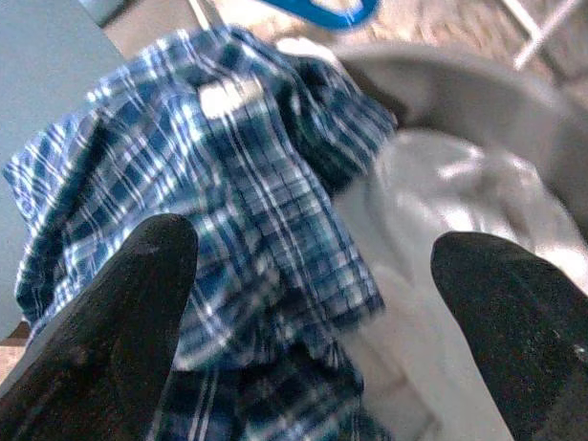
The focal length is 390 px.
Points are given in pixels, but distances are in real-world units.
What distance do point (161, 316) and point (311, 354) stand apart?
0.313 feet

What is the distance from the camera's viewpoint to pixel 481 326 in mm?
84

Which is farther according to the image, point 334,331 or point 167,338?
point 334,331

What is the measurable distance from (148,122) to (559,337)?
6.95 inches

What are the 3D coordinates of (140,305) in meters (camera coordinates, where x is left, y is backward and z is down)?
(0.027, -0.068, 0.015)

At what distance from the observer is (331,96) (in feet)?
0.662

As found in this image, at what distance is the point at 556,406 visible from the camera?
0.062 metres

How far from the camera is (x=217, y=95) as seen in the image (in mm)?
168

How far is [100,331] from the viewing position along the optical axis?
60mm

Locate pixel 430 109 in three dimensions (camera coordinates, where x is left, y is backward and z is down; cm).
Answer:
(-9.6, -27.2, -7.8)

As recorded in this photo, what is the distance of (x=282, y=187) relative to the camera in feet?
0.547

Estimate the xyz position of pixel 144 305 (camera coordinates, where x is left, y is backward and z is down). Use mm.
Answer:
(27, -70, 15)

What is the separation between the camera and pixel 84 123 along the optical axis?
0.596ft

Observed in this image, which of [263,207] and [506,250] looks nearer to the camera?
[506,250]

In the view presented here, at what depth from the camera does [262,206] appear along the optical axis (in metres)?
0.166

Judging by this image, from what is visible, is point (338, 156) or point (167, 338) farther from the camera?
point (338, 156)

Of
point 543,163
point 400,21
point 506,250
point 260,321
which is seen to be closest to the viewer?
point 506,250

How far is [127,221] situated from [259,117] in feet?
0.274

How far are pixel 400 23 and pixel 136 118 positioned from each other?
975 millimetres

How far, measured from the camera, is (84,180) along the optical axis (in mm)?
190

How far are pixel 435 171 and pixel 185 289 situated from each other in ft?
0.605

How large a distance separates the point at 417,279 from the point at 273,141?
0.107 m

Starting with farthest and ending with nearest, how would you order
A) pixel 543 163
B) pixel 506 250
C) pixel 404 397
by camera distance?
pixel 543 163, pixel 404 397, pixel 506 250
